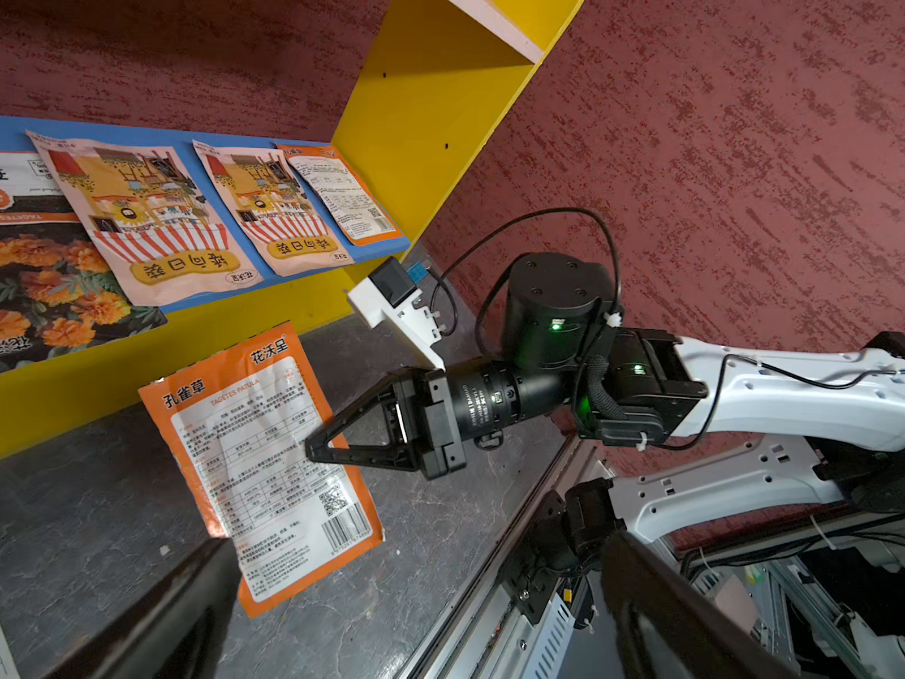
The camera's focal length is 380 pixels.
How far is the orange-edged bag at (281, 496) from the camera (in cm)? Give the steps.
Physical span: about 16.9 cm
Edges: (213, 355), (320, 577)
Apparent span = sqrt((320 - 213)^2 + (577 - 355)^2) = 246 px
Depth = focal length * physical span / apparent span = 380 * 16.9 / 246 = 26.1 cm
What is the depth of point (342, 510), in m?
0.290
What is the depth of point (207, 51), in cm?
52.8
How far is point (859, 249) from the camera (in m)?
0.520
